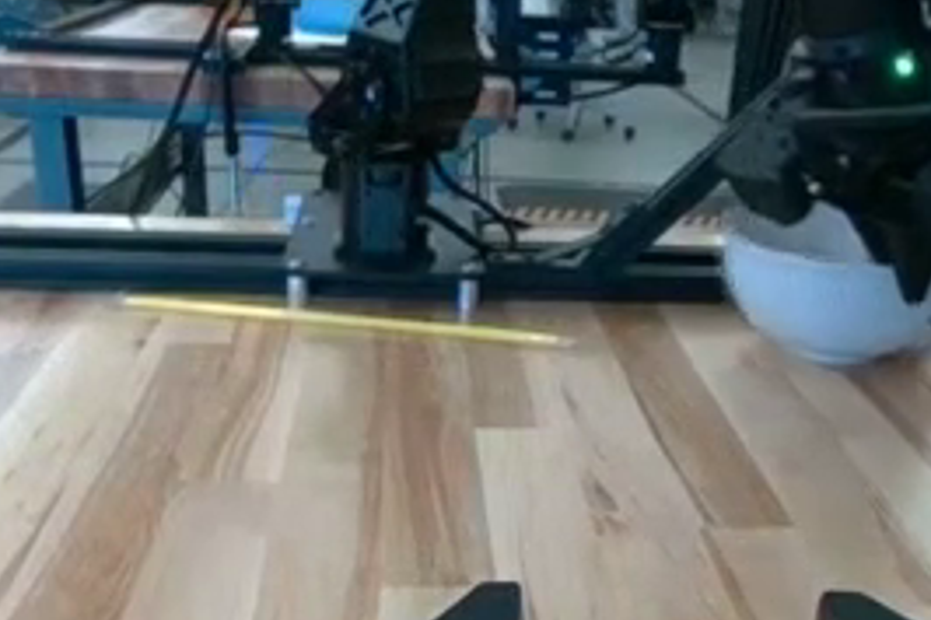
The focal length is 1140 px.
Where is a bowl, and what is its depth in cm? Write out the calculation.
Pixel: (817, 299)
Edge pixels: (729, 229), (917, 345)
Apparent size = √((917 − 729)² + (345 − 229)²) = 221 px
True size ≈ 13.4 cm
Distance = focal length × true size / apparent size = 1140 × 13.4 / 221 = 69.1 cm
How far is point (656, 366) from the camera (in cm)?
66.5
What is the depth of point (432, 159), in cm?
72.5
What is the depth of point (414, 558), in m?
0.46
